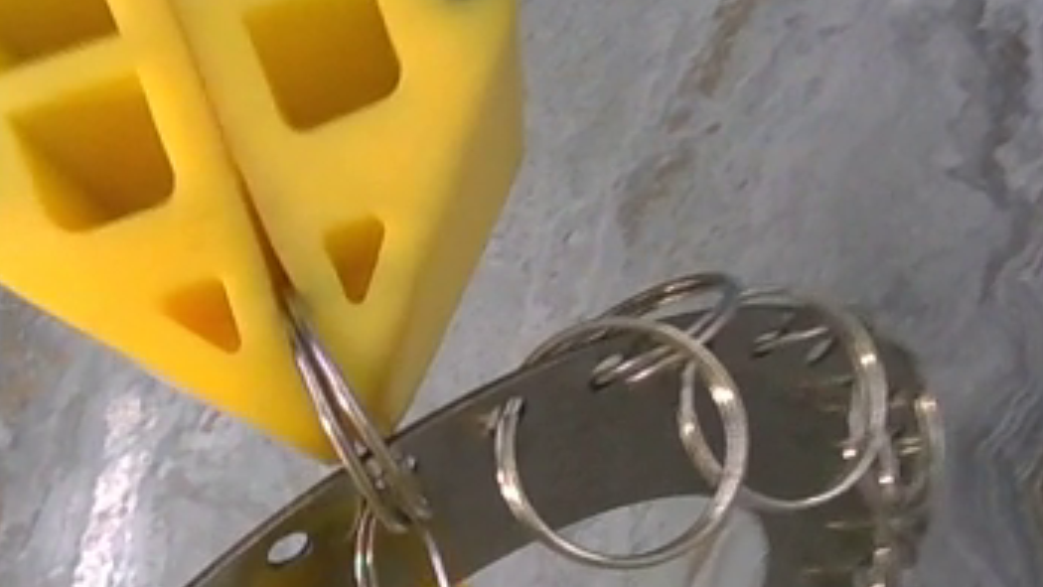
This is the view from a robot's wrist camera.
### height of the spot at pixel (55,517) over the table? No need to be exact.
approximately 0cm

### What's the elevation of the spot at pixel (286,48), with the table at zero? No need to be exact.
approximately 19cm

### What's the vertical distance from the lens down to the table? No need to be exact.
approximately 26cm

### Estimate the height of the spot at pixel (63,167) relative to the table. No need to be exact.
approximately 18cm

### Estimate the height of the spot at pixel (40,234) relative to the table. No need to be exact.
approximately 18cm

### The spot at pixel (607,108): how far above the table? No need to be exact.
approximately 0cm

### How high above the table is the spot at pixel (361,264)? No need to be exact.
approximately 18cm

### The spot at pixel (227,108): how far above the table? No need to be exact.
approximately 19cm

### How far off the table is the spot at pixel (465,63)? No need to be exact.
approximately 19cm

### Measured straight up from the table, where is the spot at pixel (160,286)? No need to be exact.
approximately 18cm

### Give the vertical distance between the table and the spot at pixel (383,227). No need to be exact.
approximately 18cm

